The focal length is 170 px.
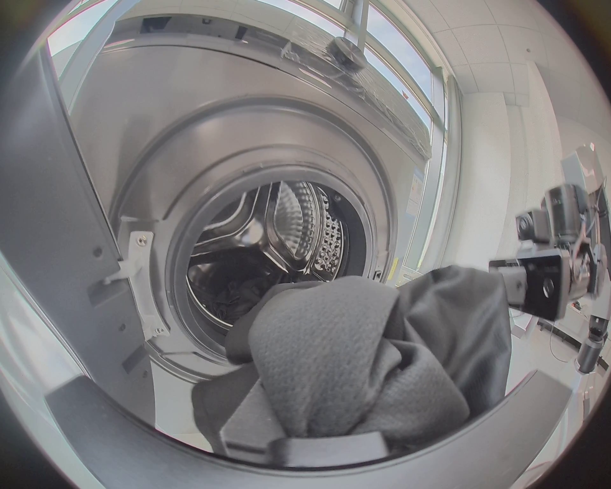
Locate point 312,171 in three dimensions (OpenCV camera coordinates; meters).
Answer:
(0.008, -0.087, 0.190)

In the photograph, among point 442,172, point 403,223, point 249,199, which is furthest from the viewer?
point 442,172

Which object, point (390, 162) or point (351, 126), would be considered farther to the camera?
point (390, 162)

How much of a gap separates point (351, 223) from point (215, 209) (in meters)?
0.214

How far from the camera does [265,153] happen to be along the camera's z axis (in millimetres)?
160

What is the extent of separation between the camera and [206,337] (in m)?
0.186

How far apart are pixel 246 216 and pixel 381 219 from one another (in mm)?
346

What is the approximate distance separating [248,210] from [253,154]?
309mm

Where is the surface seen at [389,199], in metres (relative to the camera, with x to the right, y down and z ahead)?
(0.156, -0.083, 0.281)

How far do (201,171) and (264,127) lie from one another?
0.079m

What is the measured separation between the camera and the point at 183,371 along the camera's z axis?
171 millimetres

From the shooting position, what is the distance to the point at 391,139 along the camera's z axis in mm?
235

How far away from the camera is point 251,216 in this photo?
0.454 meters

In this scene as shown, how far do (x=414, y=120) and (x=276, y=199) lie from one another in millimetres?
415

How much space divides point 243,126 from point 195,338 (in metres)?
0.259

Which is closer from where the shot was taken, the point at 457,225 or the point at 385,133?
the point at 385,133

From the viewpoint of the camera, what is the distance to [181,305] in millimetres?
157

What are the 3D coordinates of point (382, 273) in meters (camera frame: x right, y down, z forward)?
(0.172, 0.066, 0.345)

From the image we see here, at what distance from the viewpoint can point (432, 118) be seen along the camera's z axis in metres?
1.382

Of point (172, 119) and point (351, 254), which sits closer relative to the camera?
point (172, 119)

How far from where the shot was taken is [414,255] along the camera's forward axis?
177.8 centimetres

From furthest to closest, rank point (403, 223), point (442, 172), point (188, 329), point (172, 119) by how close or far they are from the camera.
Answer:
point (442, 172) → point (403, 223) → point (188, 329) → point (172, 119)

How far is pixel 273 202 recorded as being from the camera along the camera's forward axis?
48.4 cm
